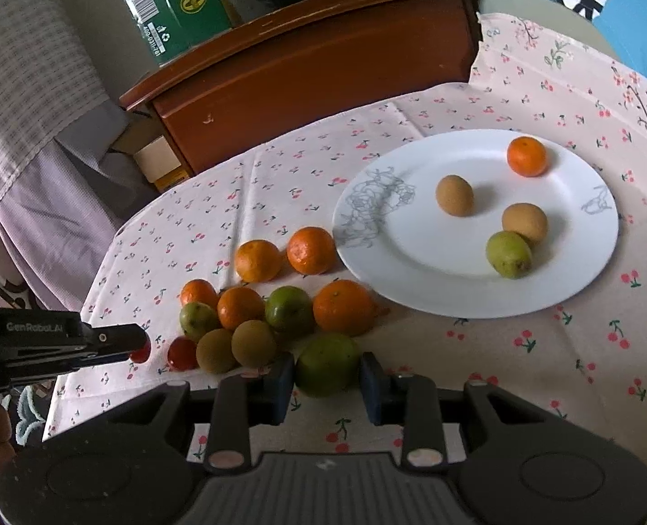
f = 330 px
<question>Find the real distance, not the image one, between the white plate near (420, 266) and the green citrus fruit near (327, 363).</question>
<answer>0.096 m</answer>
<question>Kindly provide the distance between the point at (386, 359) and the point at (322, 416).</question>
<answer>0.044 m</answer>
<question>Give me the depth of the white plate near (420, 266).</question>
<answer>0.200 m</answer>
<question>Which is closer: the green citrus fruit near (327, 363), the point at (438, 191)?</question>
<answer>The green citrus fruit near (327, 363)</answer>
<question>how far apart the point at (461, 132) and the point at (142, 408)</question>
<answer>0.313 m</answer>
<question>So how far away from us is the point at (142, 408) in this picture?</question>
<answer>0.073 m</answer>
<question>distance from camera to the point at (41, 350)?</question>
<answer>0.115 m</answer>
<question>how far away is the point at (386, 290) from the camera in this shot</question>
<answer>0.184 m</answer>
